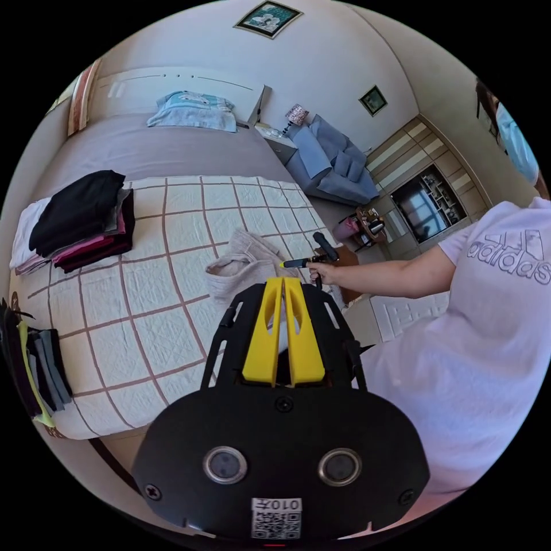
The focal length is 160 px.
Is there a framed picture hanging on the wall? Yes, there are framed pictures on the wall.
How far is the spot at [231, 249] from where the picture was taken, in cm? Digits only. 60.1
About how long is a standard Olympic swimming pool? 50 metres
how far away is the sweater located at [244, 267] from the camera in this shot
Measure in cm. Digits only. 59.5
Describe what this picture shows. A fisheye view of a bedroom shows a black and yellow gripper in front of a bed with clothes on it, while someone in a pale Adidas shirt holds a black handle beside it.
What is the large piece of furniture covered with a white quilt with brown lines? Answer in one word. Bed
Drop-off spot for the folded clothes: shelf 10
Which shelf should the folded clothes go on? Shelf 10
